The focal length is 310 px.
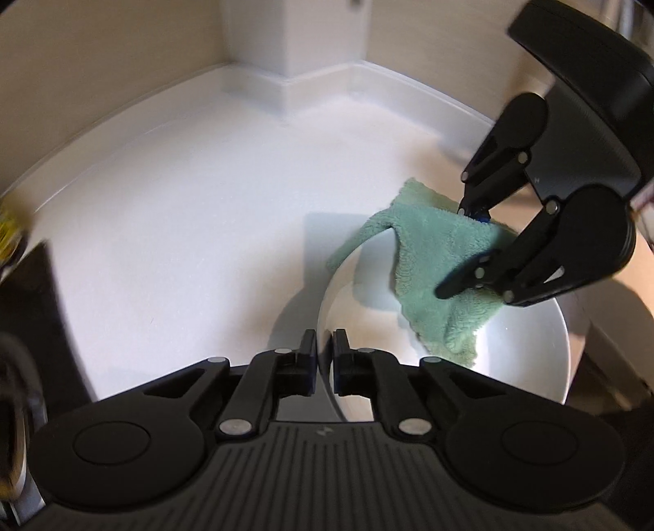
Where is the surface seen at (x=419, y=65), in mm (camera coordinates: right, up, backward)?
(126, 304, -360)

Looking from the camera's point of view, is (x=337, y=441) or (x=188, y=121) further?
(x=188, y=121)

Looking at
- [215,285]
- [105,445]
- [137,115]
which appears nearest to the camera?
[105,445]

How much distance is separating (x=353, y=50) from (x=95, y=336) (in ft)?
1.786

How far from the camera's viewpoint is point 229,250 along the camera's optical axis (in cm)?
29.6

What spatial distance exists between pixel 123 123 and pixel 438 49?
48.5 centimetres

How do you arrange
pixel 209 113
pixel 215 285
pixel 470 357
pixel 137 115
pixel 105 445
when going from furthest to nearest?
1. pixel 209 113
2. pixel 137 115
3. pixel 215 285
4. pixel 470 357
5. pixel 105 445

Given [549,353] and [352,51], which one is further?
[352,51]

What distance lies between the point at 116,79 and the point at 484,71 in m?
0.525

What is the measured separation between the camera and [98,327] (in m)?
0.236

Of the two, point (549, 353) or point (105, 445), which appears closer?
point (105, 445)

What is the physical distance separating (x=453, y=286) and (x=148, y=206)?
35.4 centimetres

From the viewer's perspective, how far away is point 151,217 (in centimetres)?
31.7

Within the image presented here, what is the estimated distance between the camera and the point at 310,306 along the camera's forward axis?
267 millimetres

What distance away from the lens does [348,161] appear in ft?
1.258

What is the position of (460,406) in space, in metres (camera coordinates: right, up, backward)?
(0.031, -0.033, -0.064)

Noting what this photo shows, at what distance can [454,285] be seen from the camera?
0.180 metres

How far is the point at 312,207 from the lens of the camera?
1.098 ft

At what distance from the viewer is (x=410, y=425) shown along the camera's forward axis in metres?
0.060

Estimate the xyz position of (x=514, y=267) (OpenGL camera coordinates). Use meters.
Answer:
(0.096, 0.002, -0.142)

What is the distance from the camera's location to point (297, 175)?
363 mm

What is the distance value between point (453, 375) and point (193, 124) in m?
0.527

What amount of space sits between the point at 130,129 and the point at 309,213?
345 millimetres
